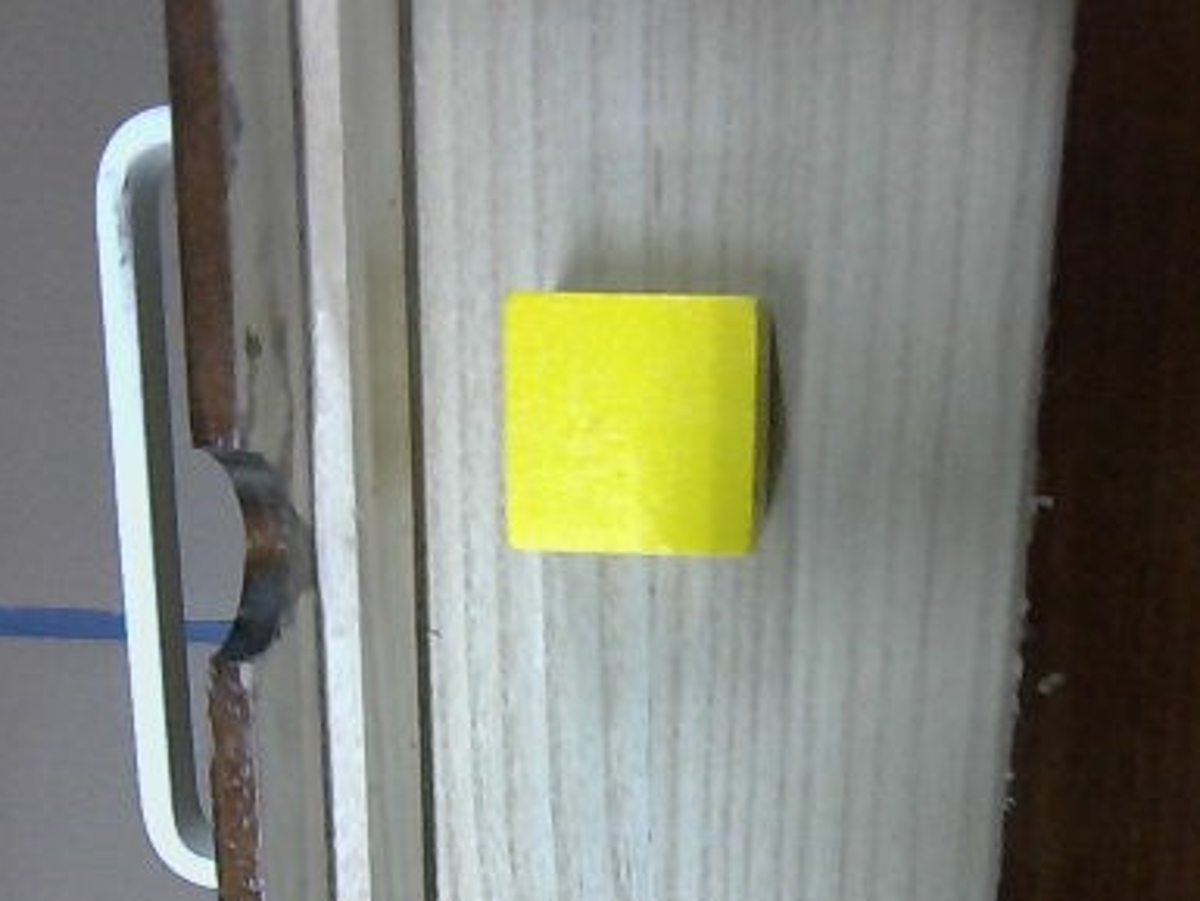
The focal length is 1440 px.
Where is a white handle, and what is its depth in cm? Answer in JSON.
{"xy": [138, 151], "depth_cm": 28.6}
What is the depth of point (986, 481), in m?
0.328
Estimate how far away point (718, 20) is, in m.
0.307
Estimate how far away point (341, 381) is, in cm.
28.6
